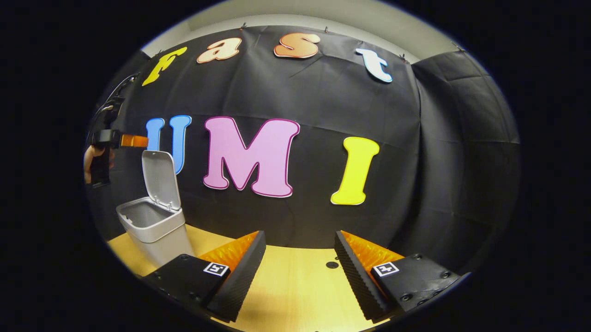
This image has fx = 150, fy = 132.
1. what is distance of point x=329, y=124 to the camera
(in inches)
about 20.5 inches
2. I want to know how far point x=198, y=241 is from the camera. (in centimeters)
about 52.2 centimeters
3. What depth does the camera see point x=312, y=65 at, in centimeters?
about 47.5 centimeters
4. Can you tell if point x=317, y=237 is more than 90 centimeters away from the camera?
no
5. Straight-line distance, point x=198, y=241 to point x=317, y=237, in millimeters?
about 593 millimeters
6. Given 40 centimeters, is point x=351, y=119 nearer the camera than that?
no
